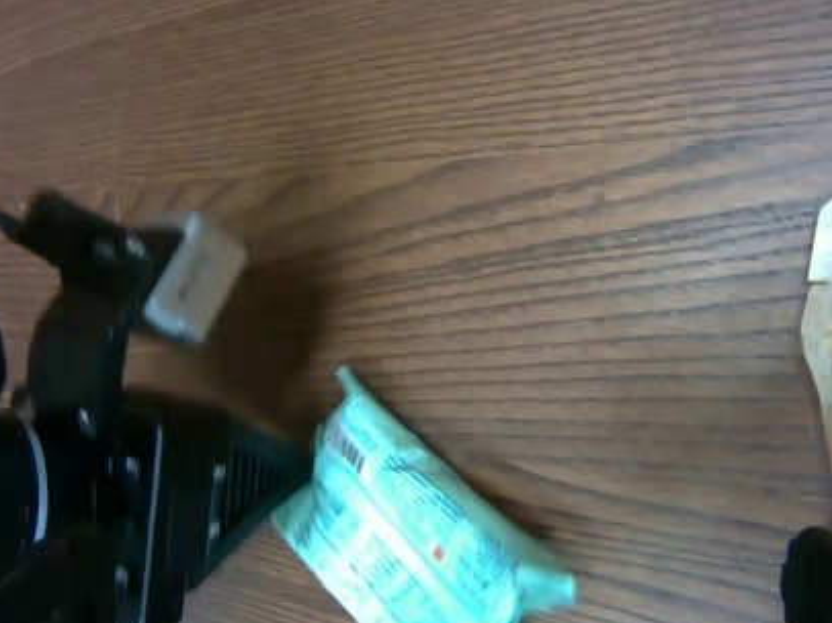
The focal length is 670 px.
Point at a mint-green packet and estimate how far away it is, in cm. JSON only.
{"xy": [429, 566], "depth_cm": 25.1}
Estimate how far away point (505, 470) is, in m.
0.264
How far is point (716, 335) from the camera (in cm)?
22.8
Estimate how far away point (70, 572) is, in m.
0.084
